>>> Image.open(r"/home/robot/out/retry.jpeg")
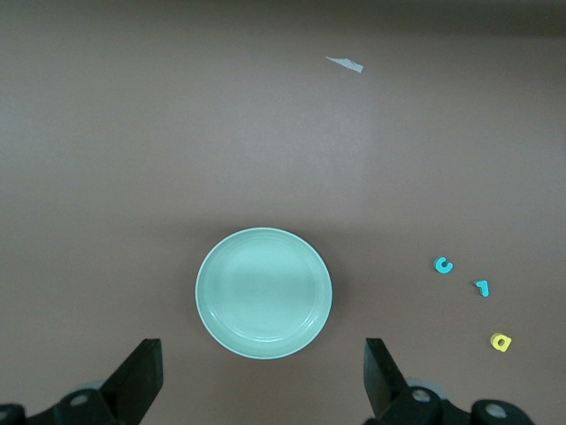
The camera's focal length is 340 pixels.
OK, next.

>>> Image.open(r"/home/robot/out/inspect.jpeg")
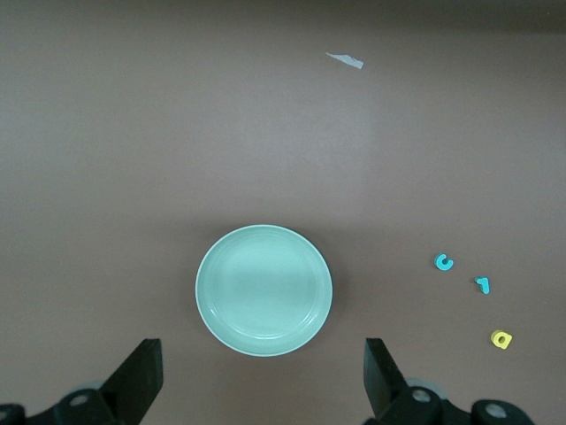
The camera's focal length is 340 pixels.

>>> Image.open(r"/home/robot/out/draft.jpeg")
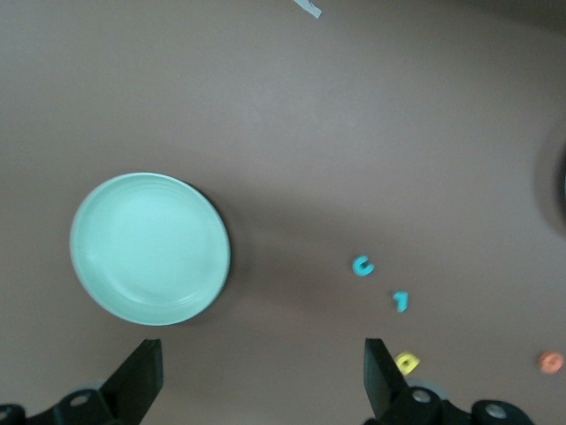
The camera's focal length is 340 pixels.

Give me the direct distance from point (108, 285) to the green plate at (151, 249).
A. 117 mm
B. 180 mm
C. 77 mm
C
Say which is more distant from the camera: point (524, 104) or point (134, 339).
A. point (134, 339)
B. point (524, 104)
A
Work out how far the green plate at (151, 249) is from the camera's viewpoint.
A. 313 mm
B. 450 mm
B
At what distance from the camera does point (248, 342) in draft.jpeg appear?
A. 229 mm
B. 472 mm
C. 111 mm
B
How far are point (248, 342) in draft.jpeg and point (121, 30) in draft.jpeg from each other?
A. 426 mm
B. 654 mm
A
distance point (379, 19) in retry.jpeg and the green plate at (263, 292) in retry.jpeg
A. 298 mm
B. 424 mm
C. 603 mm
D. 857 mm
B
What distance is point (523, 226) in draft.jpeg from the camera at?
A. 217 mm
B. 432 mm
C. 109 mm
B
